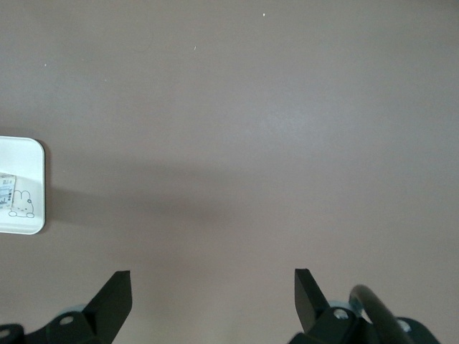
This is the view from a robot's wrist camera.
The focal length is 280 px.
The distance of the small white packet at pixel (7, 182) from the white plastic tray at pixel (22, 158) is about 0.069 m.
